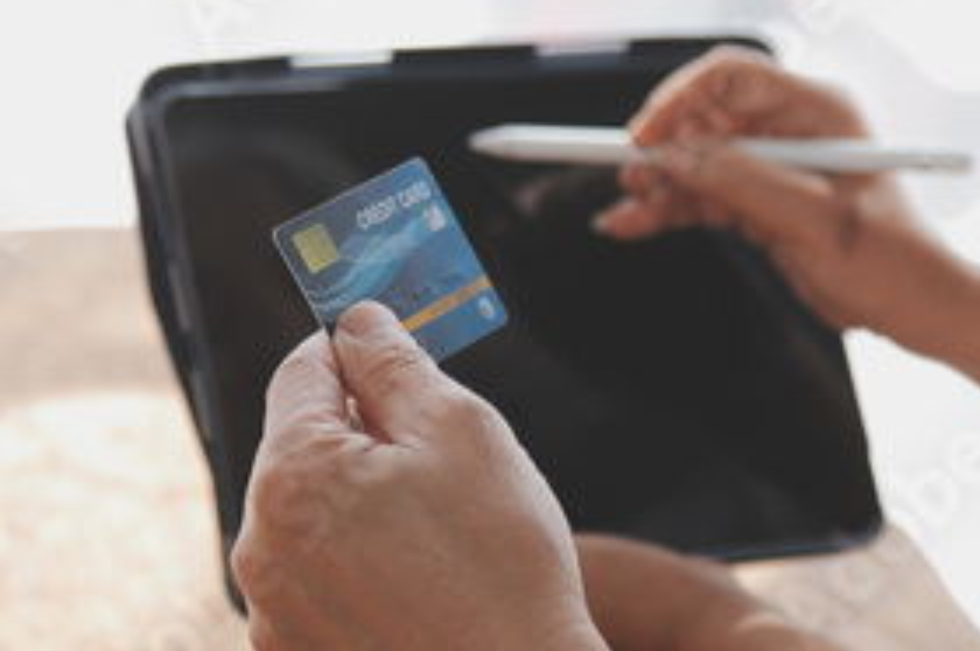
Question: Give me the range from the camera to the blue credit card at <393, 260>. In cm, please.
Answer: Around 74.0 cm.

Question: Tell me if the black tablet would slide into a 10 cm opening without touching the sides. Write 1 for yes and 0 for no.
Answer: 0

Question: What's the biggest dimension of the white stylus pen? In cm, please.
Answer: Around 18.2 cm long.

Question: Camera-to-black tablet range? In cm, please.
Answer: About 98.7 cm from the camera.

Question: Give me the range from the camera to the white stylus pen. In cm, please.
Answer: Approximately 105.9 cm.

